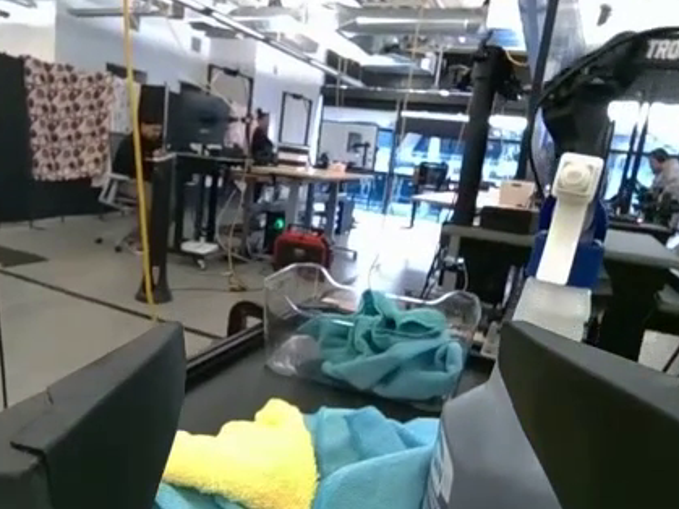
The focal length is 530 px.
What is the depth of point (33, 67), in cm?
453.3
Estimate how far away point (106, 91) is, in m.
5.228
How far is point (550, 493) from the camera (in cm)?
24.9
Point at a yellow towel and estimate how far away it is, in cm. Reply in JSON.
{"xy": [250, 466], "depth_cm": 33.0}
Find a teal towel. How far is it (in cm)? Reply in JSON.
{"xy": [391, 352], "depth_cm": 60.9}
